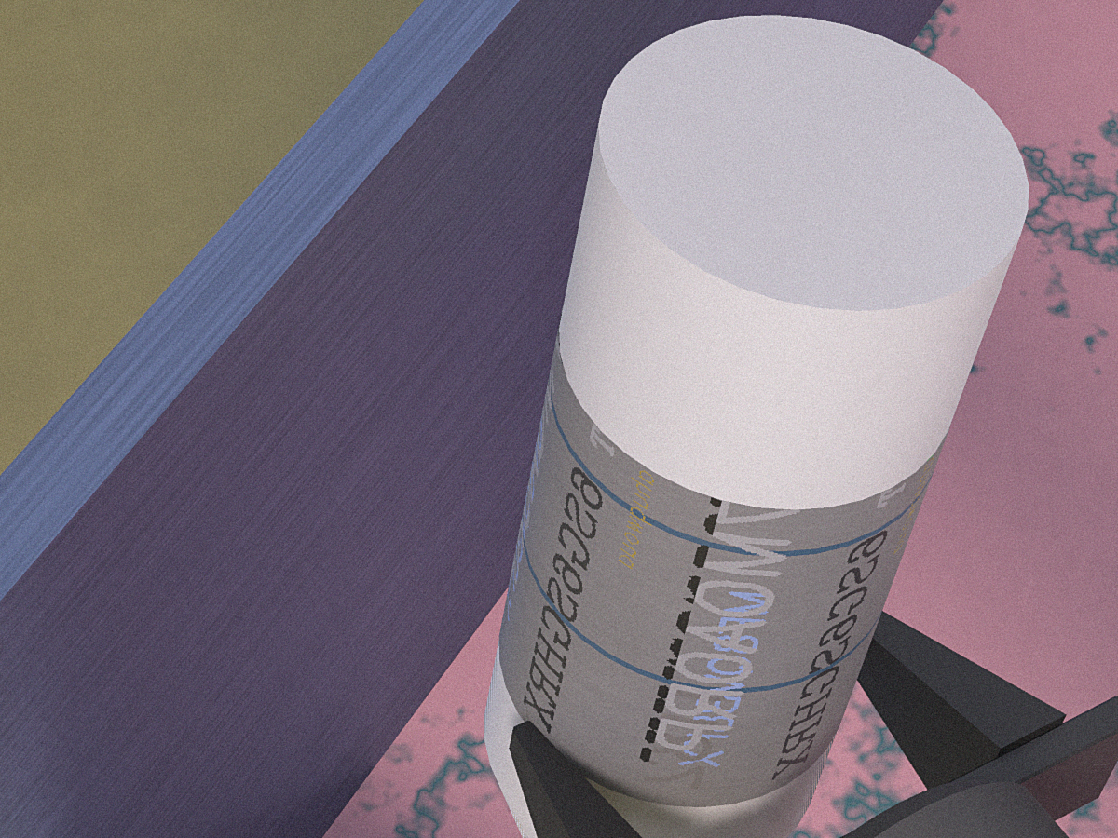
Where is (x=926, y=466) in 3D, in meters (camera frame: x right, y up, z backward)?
(0.053, -0.007, -0.370)

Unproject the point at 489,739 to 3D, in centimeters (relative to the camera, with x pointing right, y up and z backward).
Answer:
(-1.2, -5.6, -44.1)

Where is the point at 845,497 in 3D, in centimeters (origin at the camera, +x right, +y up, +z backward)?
(4.0, -1.1, -36.0)

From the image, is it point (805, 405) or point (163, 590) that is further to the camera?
point (163, 590)

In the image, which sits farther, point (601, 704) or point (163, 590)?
point (163, 590)

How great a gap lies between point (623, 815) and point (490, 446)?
354 mm

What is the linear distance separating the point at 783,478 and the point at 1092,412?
551 mm

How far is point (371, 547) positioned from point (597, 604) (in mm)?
335

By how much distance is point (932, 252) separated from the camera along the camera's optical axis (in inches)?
13.36

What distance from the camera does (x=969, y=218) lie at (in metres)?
0.345

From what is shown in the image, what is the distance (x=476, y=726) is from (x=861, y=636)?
431 mm

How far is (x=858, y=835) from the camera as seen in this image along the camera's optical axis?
0.382 metres

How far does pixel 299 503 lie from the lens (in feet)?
2.150

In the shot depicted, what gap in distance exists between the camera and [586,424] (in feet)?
1.204

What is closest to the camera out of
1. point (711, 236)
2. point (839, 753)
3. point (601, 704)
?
point (711, 236)

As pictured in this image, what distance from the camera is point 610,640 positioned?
389 millimetres

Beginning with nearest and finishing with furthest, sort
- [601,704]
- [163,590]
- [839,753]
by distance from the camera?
[601,704] → [163,590] → [839,753]

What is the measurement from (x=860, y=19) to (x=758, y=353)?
58.5 cm

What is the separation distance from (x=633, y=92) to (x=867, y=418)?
0.182ft

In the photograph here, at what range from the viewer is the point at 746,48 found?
14.30 inches

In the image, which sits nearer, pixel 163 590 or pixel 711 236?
pixel 711 236

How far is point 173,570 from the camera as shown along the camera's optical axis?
0.606 metres

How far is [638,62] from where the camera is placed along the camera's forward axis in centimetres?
35.8
